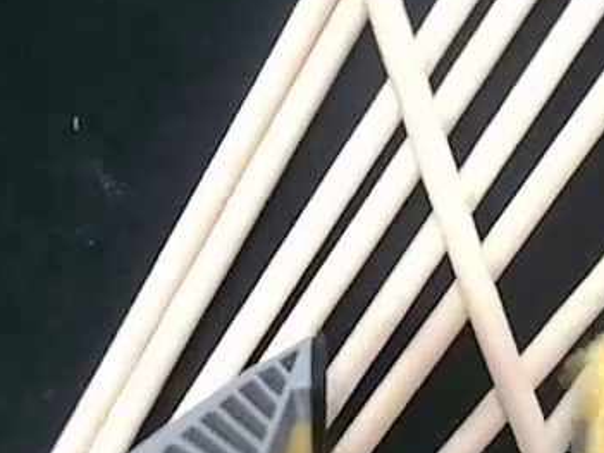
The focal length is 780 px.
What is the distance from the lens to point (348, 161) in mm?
132

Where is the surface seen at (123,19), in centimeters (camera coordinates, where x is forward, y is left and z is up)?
(13.3, 2.9, 3.4)

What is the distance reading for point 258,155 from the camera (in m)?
0.131

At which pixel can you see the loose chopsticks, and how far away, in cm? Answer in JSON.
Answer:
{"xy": [563, 40], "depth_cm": 12.7}

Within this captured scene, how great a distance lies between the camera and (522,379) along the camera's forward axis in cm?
13.1

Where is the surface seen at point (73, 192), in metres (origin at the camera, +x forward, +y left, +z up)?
(0.136, 0.039, 0.006)

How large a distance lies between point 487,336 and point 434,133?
0.036 m

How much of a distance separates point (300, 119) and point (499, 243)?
0.131 feet

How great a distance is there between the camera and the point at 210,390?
136 mm

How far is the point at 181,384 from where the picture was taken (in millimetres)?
139

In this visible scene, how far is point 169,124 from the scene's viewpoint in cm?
13.4

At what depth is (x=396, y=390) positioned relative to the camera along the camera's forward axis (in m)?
0.134

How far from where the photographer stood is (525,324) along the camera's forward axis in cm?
13.3

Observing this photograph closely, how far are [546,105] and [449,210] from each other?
2.4 centimetres

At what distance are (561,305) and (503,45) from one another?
0.046 metres
